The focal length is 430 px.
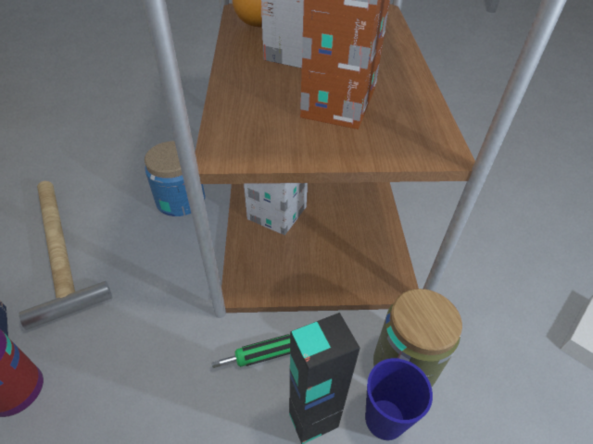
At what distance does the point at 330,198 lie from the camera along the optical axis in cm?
74.0

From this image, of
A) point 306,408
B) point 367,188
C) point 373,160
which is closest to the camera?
point 306,408

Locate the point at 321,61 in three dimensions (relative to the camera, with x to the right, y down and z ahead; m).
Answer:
(0.025, -0.158, 0.424)

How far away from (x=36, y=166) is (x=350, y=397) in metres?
0.691

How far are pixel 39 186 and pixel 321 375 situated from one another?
61.9 centimetres

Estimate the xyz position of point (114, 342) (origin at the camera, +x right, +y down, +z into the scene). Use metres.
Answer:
(-0.239, 0.159, 0.567)

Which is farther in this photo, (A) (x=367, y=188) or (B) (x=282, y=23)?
(A) (x=367, y=188)

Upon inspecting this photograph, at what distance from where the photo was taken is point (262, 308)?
1.951 ft

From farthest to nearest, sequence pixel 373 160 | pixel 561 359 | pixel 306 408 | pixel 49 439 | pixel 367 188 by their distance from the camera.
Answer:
pixel 367 188 > pixel 561 359 > pixel 49 439 > pixel 373 160 > pixel 306 408

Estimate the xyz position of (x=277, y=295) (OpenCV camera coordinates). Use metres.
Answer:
(-0.027, 0.103, 0.606)

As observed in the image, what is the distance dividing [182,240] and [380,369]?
0.376 meters

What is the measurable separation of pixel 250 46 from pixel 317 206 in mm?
271

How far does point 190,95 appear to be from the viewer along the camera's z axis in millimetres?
978

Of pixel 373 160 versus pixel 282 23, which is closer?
pixel 373 160

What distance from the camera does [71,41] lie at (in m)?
1.150

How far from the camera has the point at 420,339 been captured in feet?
1.462

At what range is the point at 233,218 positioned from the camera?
704 millimetres

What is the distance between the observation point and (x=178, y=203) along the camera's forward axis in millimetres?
695

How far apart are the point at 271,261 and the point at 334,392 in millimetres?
271

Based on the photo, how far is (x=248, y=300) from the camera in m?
0.600

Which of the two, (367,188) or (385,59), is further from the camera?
(367,188)

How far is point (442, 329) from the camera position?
0.454 metres

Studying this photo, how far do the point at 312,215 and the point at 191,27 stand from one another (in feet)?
2.655
